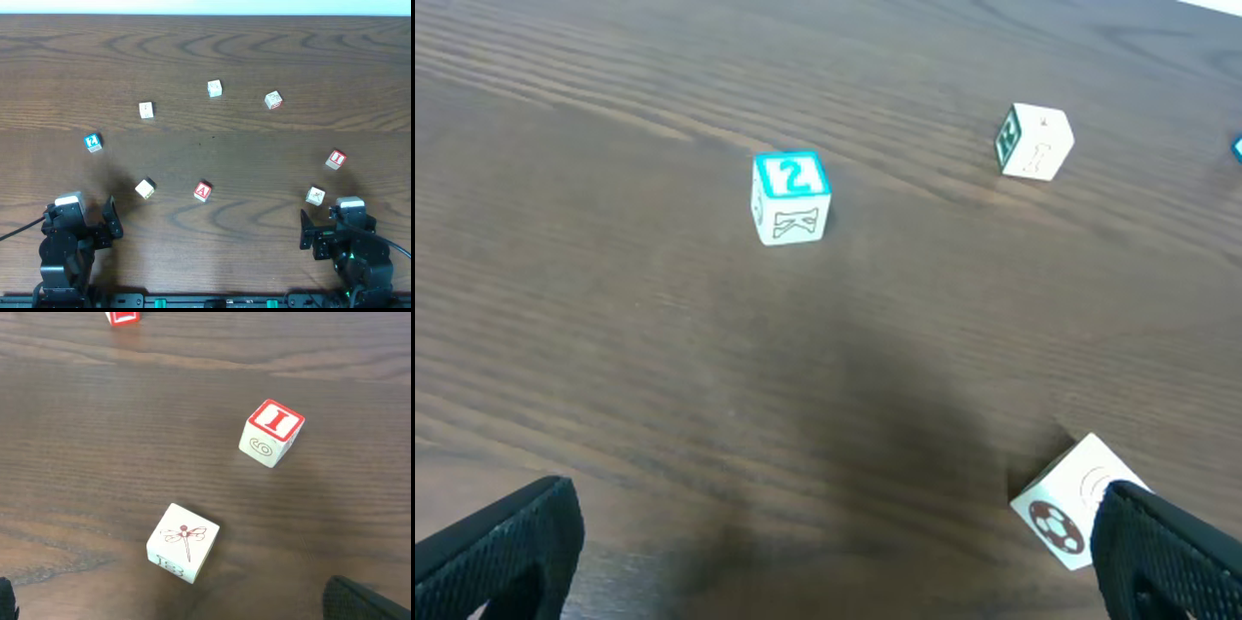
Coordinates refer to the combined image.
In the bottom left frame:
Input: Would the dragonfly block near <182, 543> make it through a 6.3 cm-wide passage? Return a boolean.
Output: true
